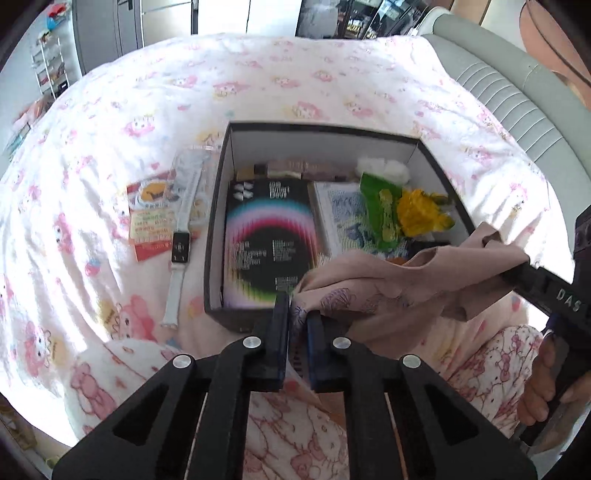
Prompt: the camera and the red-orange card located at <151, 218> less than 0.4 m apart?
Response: Yes

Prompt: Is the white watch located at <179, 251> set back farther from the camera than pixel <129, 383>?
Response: Yes

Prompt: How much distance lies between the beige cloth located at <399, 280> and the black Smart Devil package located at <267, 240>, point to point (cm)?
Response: Roughly 16.7 cm.

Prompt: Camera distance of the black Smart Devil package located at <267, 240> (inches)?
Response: That's 9.9 in.

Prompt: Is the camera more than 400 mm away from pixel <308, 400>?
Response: No

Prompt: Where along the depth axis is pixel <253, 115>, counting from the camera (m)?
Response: Close to 0.408 m.

